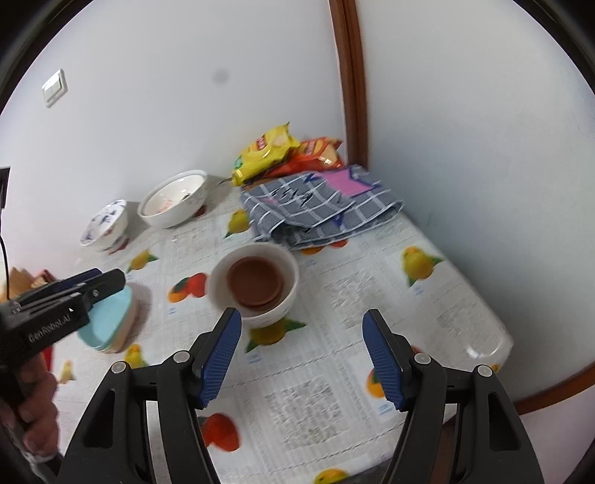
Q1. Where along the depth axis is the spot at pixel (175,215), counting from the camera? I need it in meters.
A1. 0.443

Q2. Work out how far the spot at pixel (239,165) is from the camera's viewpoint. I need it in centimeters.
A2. 51.4

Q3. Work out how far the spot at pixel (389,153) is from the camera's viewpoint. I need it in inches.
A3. 22.1

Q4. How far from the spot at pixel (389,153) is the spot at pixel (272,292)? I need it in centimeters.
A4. 50.8

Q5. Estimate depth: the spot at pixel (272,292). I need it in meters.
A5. 0.290

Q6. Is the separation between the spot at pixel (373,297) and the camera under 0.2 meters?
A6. No

